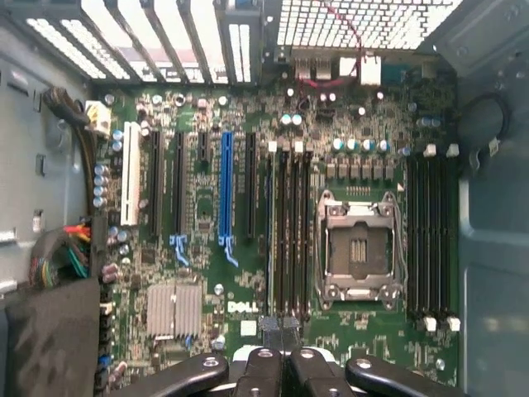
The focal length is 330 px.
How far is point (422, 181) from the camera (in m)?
0.291
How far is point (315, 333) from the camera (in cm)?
28.6
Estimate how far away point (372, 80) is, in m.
0.267
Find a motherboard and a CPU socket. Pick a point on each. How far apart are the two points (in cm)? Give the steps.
Motherboard: pixel (282, 198), depth ≈ 28.9 cm
CPU socket: pixel (355, 241), depth ≈ 28.8 cm
Offset in the image plane ≈ 7.6 cm
Depth offset = 28.9 - 28.8 = 0.1 cm
Straight-line distance = sqrt(offset in the image plane^2 + depth offset^2) = sqrt(7.6^2 + 0.1^2) = 7.6 cm
